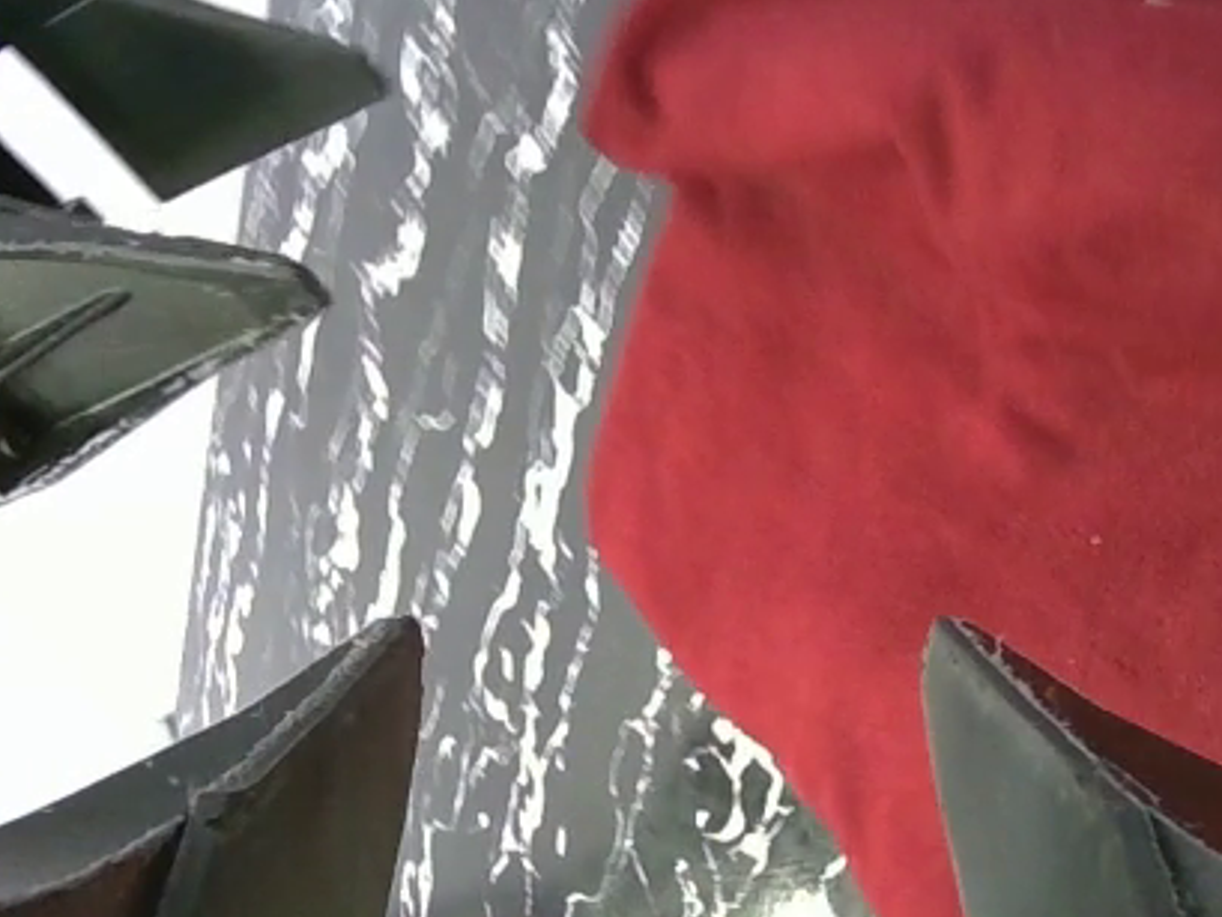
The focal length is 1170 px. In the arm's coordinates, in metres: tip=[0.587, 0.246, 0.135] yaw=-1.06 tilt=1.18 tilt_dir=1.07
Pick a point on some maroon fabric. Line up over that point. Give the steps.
Maroon fabric: at (1160, 339)
Going straight down, the gripper lands at: (1098, 601)
Offset right in the picture ≈ 0.017 m
Offset up in the picture ≈ 0.044 m
Picture right, in the arm's axes = (cos(yaw), sin(yaw)) = (cos(-1.06), sin(-1.06)) = (0.489, -0.872)
Picture up, in the arm's axes = (-sin(yaw), cos(yaw)) = (0.872, 0.489)
Move = offset right × picture right + offset up × picture up = 0.017 × (0.489, -0.872) + 0.044 × (0.872, 0.489) = (0.047, 0.007) m
Target = tip + move = (0.587, 0.246) + (0.047, 0.007) = (0.634, 0.253) m
Distance to move = √(0.047² + 0.007²) = 0.048 m
Lined up already (within 0.02 m)? 0.048 ≥ 0.02, so no
